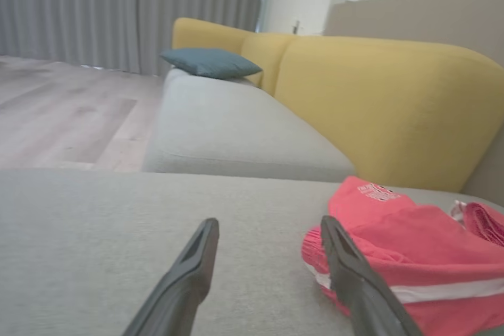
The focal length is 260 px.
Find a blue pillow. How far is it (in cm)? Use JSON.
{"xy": [209, 63], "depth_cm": 150.4}
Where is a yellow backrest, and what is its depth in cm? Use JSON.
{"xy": [390, 106], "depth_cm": 69.1}
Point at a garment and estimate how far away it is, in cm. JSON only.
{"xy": [433, 250], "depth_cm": 26.0}
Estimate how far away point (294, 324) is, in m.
0.216
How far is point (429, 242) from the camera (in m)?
0.263
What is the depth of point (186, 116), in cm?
74.0
